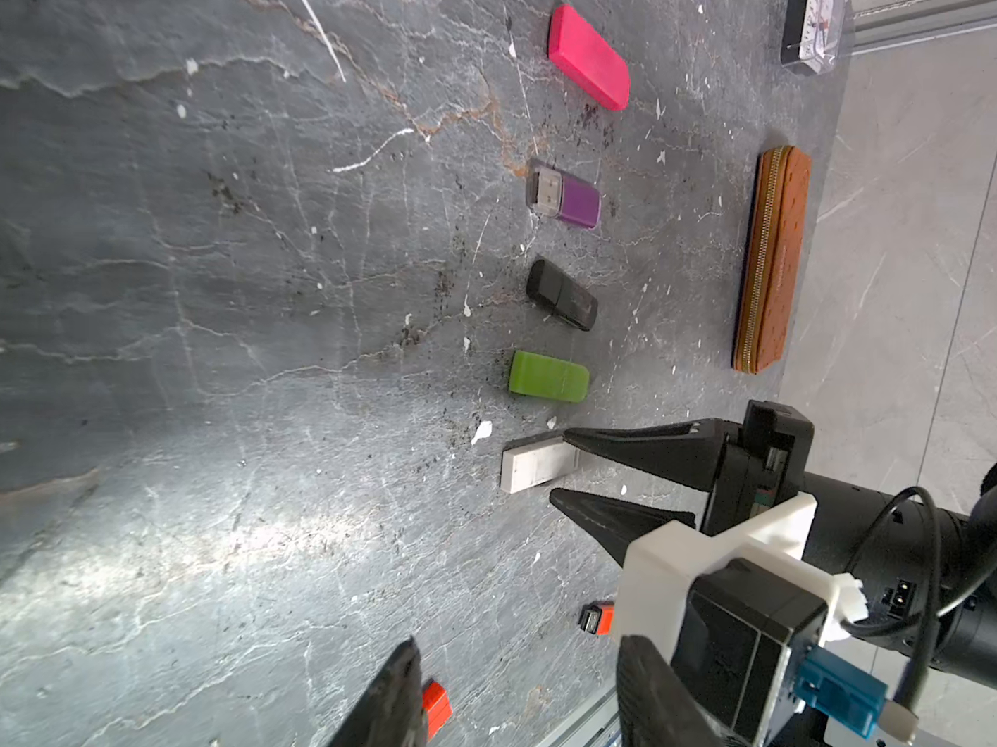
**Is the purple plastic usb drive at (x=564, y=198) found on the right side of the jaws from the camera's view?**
Yes

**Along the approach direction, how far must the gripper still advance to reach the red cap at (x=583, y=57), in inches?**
7.0 inches.

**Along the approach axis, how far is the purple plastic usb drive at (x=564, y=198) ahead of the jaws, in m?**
0.161 meters.

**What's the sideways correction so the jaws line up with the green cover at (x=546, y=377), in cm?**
Should be 1.1 centimeters right.

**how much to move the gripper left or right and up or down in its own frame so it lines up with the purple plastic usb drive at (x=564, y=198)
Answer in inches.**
You'd move 0.7 inches right and 2.7 inches up.

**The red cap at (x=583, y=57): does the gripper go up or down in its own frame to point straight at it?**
Move up.

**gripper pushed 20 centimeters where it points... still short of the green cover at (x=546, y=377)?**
No

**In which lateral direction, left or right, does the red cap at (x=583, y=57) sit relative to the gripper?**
Should be right.

